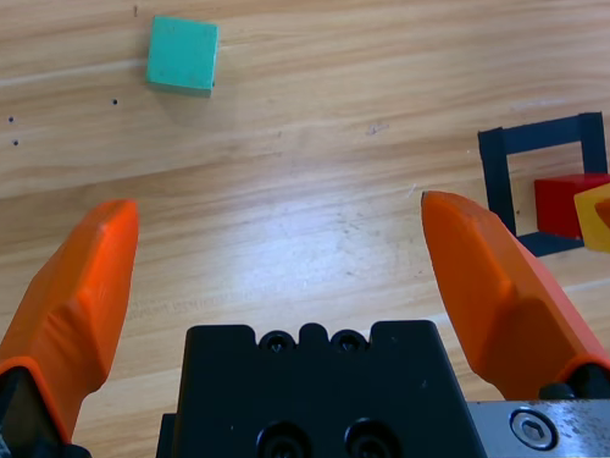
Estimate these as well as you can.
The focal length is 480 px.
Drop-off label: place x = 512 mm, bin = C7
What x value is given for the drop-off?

512 mm

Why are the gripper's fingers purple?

The gripper's fingers are actually orange, not purple.

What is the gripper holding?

Nothing

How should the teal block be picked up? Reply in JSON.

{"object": "teal block", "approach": "from above", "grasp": "opposite side faces", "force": "gentle"}

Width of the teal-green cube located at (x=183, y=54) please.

4.2 centimetres.

